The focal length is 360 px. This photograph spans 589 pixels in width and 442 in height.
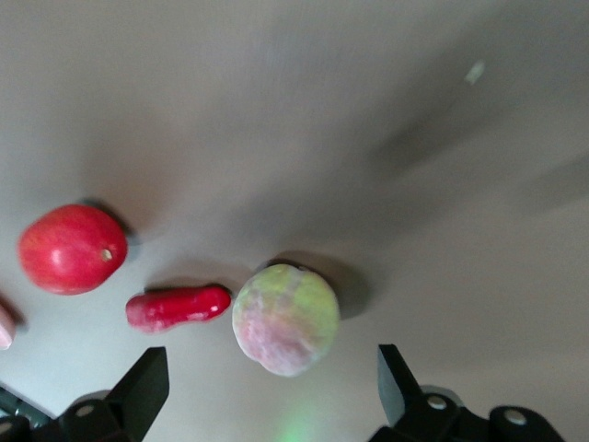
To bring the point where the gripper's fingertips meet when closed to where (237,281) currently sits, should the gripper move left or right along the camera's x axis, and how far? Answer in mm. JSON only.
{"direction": "left", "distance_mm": 40}

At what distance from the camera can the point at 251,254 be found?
28.1 cm

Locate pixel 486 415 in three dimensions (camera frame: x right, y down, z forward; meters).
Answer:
(0.164, 0.167, 0.304)

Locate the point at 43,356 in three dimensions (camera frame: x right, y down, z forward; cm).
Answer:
(-46.1, 24.5, 64.3)

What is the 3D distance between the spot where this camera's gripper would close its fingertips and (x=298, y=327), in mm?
77

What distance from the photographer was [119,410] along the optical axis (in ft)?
0.366

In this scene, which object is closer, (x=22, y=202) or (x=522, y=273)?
(x=522, y=273)

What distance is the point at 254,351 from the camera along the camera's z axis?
24.8 centimetres

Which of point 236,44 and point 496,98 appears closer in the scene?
point 496,98

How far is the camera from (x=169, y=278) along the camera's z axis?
1.124 feet

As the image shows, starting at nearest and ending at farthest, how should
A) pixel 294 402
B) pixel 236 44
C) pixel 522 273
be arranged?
pixel 236 44, pixel 522 273, pixel 294 402

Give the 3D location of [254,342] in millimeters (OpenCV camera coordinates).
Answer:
(-29, 82, 244)

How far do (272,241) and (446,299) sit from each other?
5.03 inches

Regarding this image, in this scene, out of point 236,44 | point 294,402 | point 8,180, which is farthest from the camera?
point 294,402

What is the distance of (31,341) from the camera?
615mm

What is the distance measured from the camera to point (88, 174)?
11.42 inches

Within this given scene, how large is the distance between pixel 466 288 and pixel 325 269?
0.313ft

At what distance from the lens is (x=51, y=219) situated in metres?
0.266

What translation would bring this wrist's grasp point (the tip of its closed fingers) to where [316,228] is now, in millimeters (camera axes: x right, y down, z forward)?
(24, -55, 78)

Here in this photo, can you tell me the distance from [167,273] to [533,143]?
0.304 metres

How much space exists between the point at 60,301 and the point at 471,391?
491 mm

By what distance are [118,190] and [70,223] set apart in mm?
43

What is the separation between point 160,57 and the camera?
0.204m

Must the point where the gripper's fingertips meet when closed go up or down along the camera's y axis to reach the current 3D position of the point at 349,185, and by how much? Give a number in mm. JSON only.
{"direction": "up", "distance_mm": 82}

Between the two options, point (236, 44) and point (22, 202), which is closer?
point (236, 44)

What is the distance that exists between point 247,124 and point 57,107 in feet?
0.505

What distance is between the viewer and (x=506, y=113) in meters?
0.161
